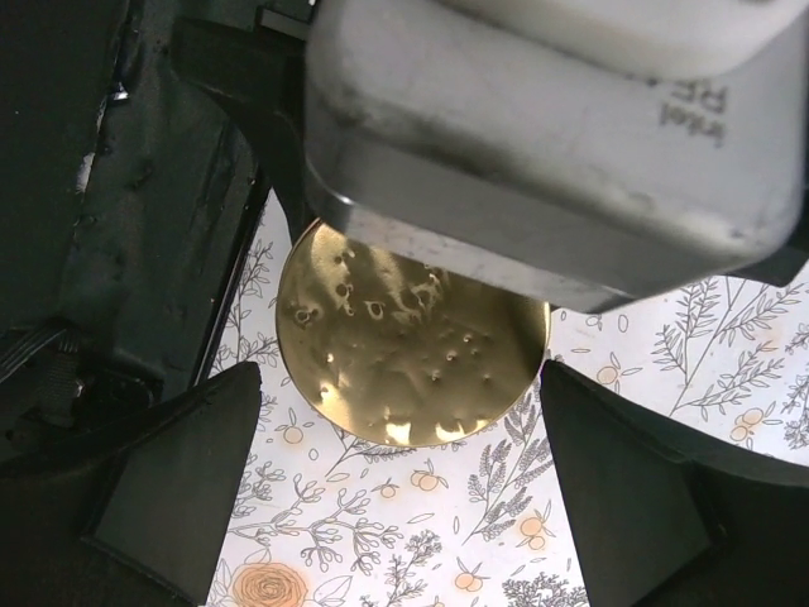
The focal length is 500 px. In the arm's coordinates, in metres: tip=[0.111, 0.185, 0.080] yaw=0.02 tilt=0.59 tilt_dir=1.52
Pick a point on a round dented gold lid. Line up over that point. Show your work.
Round dented gold lid: at (411, 353)
Going straight down, the gripper lands at: (400, 368)
Gap right in the picture ≈ 0.004 m
Gap up in the picture ≈ 0.005 m
Picture right, in the arm's axes = (cos(yaw), sin(yaw)) = (cos(0.02), sin(0.02)) = (1.000, 0.020)
Picture up, in the arm's axes = (-sin(yaw), cos(yaw)) = (-0.020, 1.000)
Move = gap right × picture right + gap up × picture up = 0.004 × (1.000, 0.020) + 0.005 × (-0.020, 1.000) = (0.004, 0.005) m
Target = tip + move = (0.111, 0.185) + (0.004, 0.005) = (0.115, 0.190) m
Length of the move = √(0.004² + 0.005²) = 0.006 m
Lined up already (within 0.02 m)? 0.006 < 0.02, so yes
